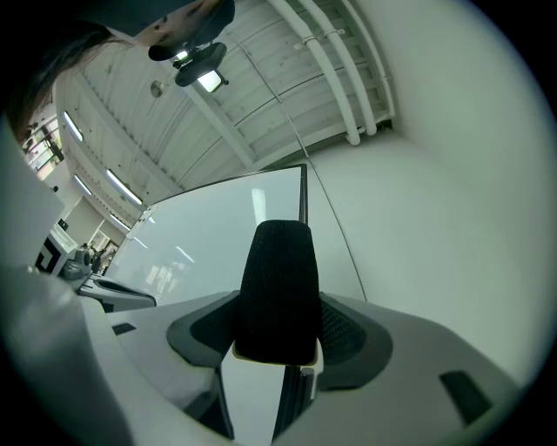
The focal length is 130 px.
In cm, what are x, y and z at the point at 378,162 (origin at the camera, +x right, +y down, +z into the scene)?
(72.7, -45.7, 76.8)

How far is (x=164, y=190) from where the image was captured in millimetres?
2278

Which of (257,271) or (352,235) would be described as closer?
(257,271)

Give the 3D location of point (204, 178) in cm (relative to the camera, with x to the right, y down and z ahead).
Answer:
(-123.9, -79.9, 199.3)

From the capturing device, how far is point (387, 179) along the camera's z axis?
2.109 ft

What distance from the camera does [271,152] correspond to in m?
1.417

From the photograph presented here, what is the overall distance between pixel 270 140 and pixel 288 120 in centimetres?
32.5

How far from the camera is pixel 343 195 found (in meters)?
0.754

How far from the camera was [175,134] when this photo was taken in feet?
4.604

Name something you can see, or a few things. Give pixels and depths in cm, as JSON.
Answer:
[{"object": "whiteboard", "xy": [218, 234], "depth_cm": 35.3}, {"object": "eraser", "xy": [279, 293], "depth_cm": 9.3}]

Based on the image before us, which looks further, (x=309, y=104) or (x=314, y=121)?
(x=314, y=121)

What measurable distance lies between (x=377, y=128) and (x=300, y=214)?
5.547 feet

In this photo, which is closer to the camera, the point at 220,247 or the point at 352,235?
the point at 220,247

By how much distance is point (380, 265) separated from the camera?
0.427 meters

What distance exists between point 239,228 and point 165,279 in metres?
0.271

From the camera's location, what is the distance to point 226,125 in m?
1.216

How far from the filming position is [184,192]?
0.659 m

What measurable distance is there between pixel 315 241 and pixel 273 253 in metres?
0.572
